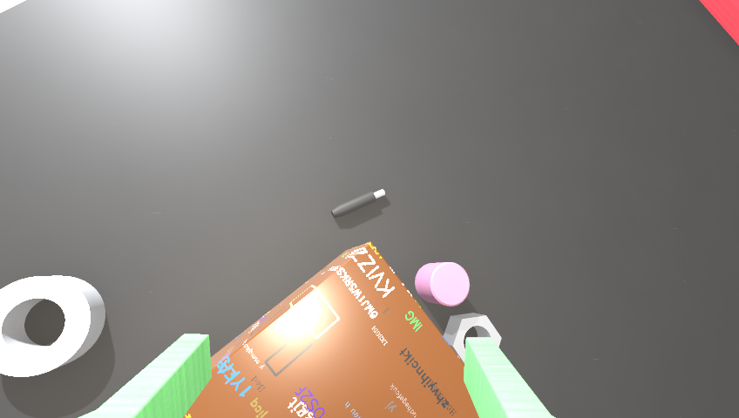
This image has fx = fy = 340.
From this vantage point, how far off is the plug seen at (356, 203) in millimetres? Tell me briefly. 281 millimetres, roughly.
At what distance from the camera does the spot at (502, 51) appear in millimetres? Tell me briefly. Estimated at 360 millimetres.
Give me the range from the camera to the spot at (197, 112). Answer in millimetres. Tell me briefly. 273 millimetres or so.
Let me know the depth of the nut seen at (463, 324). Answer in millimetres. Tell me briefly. Close to 274 millimetres.
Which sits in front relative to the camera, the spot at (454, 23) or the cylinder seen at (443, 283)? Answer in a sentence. That's the cylinder seen at (443, 283).
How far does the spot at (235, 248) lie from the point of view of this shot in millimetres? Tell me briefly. Roughly 262 millimetres.
